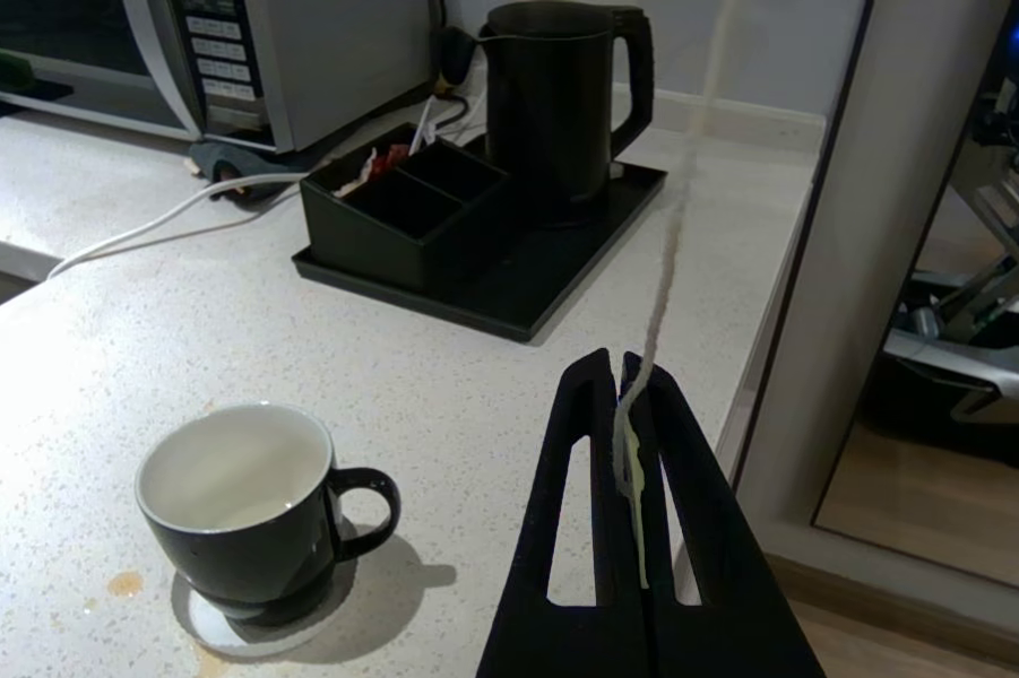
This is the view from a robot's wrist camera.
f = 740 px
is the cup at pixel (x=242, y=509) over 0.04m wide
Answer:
yep
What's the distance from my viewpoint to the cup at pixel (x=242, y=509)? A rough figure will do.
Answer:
It's roughly 0.35m from the lens.
